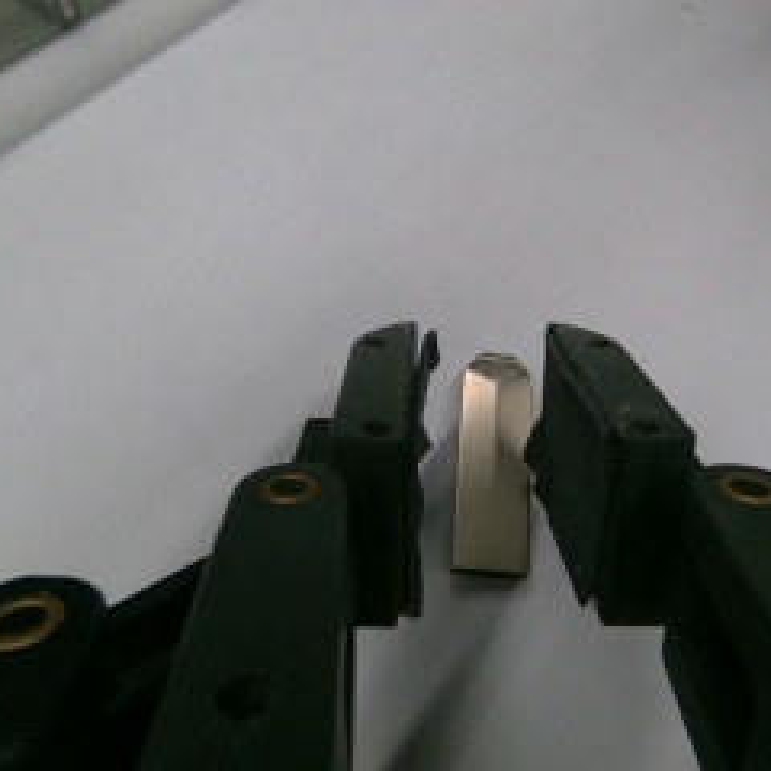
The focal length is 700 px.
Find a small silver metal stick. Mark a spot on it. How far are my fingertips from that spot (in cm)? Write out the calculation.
Where the fingertips would meet: pixel (499, 398), depth ~ 11.2 cm
Small silver metal stick: pixel (493, 467), depth ~ 10.6 cm
Ahead = object depth - fingertip depth = 10.6 - 11.2 = -0.6 cm
Right of the fingertips ~ -0.1 cm
Down from the fingertips ~ 1.0 cm
Distance = sqrt(ahead**2 + right**2 + down**2) = sqrt((-0.6)**2 + (-0.1)**2 + 1.0**2) = 1.2 cm
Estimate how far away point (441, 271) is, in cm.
13.8
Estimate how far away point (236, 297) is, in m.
0.131
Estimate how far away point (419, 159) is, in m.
0.152
